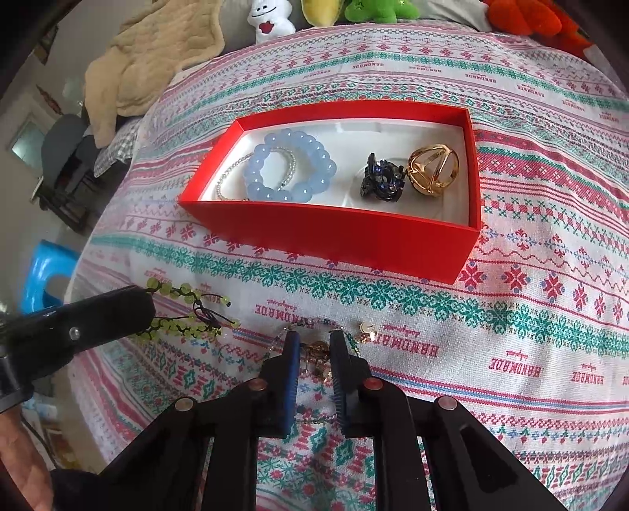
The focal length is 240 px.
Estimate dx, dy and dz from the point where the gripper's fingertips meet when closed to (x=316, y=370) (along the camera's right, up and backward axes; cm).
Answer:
(-0.1, -1.8, -0.3)

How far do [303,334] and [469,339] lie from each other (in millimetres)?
93

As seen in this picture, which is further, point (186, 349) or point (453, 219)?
point (186, 349)

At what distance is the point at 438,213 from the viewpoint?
4.06 inches

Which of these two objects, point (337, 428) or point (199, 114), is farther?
point (199, 114)

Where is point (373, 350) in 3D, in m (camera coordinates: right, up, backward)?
(0.031, -0.040, -0.124)

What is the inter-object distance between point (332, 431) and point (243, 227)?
13.5cm

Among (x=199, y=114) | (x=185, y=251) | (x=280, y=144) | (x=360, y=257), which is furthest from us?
(x=199, y=114)

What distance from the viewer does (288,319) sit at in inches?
5.69

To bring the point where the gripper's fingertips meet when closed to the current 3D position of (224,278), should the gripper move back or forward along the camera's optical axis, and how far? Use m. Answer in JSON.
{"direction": "forward", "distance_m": 0.042}

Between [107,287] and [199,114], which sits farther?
[199,114]

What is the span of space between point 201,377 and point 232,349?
1.41 inches

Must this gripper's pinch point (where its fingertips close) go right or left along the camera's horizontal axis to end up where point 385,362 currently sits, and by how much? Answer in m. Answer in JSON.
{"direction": "right", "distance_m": 0.036}

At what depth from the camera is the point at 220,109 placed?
10.28 inches

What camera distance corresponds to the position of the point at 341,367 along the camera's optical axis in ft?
0.294

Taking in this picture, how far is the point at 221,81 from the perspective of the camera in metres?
0.321

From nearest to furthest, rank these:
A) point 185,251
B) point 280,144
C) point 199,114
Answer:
1. point 280,144
2. point 185,251
3. point 199,114

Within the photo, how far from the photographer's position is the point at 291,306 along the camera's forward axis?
0.146 m

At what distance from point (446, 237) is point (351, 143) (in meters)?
0.092

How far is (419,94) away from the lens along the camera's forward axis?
16.8 centimetres

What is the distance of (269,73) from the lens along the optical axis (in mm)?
280

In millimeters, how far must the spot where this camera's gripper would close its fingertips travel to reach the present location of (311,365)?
16

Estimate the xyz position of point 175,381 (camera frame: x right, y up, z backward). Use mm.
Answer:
(-108, -81, -151)

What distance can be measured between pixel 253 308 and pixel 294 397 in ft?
0.275

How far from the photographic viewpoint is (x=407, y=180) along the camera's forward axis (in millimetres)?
114

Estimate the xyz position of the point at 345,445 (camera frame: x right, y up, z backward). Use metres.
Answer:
(0.016, -0.091, -0.107)

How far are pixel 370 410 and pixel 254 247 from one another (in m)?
0.144
